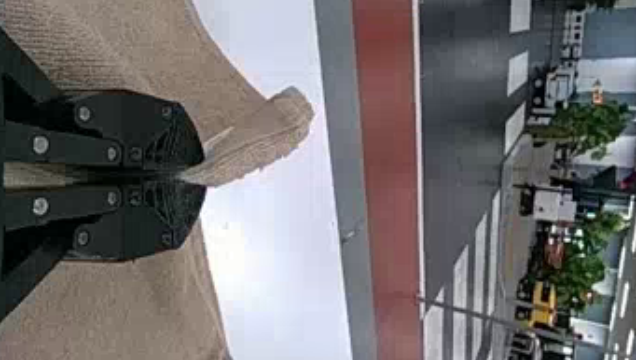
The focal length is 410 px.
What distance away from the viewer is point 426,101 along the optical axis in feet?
10.394

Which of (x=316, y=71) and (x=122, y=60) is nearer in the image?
(x=122, y=60)

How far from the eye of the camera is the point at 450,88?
11.925ft

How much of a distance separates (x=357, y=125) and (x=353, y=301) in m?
1.079

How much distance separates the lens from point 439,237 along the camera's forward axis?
379.3cm

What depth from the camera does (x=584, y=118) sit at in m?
7.943

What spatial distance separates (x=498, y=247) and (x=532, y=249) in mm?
4460

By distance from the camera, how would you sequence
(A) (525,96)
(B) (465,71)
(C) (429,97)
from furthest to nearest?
(A) (525,96)
(B) (465,71)
(C) (429,97)

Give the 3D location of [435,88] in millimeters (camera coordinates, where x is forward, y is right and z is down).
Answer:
(3324, 990, -767)

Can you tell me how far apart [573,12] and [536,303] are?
28.948 feet

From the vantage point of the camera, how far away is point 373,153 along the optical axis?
2.507m

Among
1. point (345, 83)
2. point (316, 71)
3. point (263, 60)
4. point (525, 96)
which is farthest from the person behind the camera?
point (525, 96)

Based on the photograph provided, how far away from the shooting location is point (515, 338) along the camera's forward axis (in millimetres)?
8085

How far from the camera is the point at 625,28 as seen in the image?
433.86 inches

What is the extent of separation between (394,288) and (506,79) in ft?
13.848

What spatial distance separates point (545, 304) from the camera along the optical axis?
7993 millimetres

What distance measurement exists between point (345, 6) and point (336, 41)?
8.19 inches

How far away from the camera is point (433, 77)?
3.241 metres

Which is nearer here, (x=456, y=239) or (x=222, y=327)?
(x=222, y=327)

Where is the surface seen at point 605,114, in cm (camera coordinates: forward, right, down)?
(793.7, 594.9, -135.3)

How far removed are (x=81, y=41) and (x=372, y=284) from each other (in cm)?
261.0

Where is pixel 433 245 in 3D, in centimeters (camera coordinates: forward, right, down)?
(367.7, 107.2, 60.2)

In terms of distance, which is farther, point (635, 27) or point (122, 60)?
point (635, 27)
